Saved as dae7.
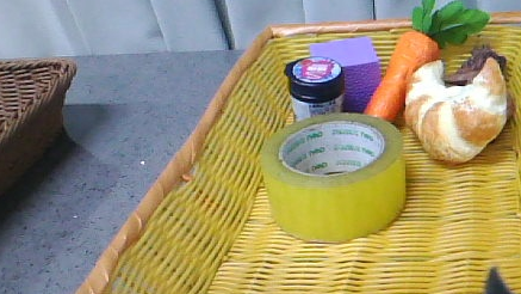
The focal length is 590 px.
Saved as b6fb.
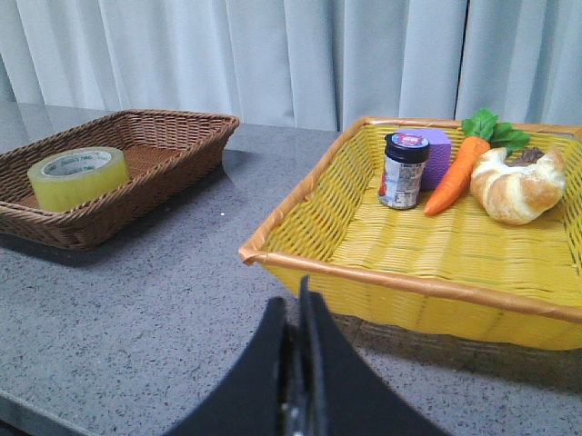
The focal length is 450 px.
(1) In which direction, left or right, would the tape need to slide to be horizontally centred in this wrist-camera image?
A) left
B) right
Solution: B)
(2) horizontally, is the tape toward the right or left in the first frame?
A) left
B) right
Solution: B)
